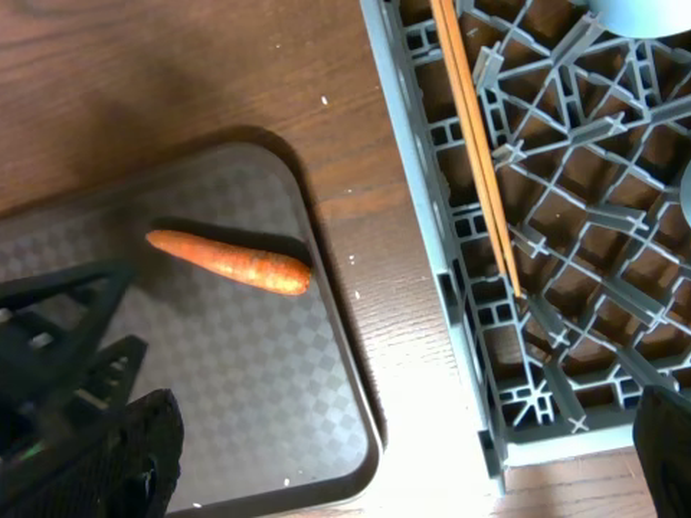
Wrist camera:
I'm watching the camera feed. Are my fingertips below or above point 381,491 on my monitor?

Above

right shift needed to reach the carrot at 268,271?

No

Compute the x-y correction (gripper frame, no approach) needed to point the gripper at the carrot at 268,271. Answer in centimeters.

9.8 centimeters to the left and 8.3 centimeters down

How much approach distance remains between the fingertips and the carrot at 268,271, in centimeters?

24.0 centimeters

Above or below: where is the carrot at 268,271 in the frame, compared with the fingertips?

Above

